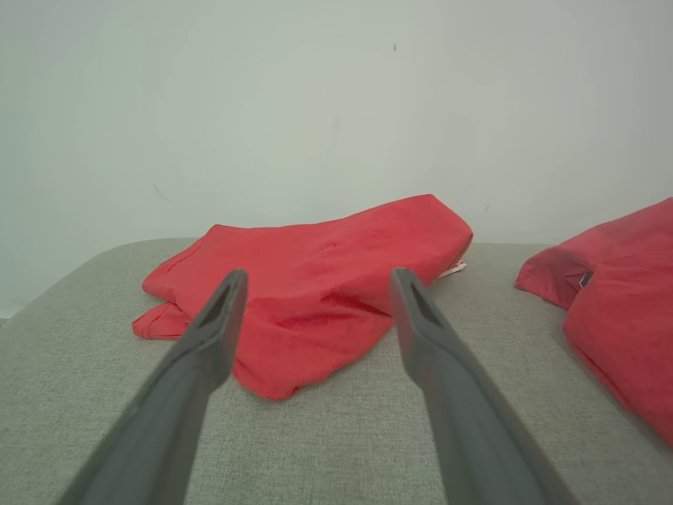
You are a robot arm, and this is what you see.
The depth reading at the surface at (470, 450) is 0.063 m.
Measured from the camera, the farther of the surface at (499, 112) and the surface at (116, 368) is the surface at (499, 112).
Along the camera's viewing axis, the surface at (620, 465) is 0.207 m out.
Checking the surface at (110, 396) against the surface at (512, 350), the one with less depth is the surface at (110, 396).
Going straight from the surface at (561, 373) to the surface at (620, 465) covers 0.070 m.
